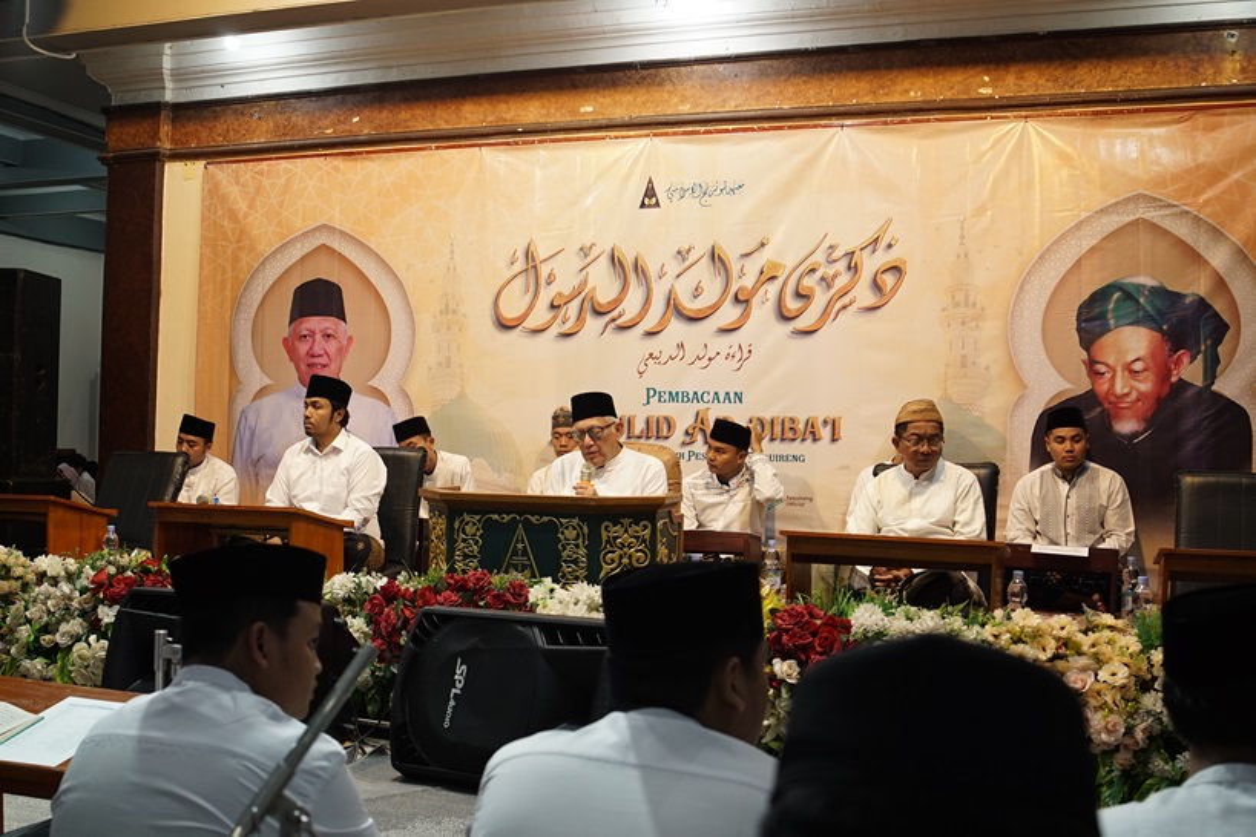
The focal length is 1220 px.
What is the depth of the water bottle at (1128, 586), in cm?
470.0
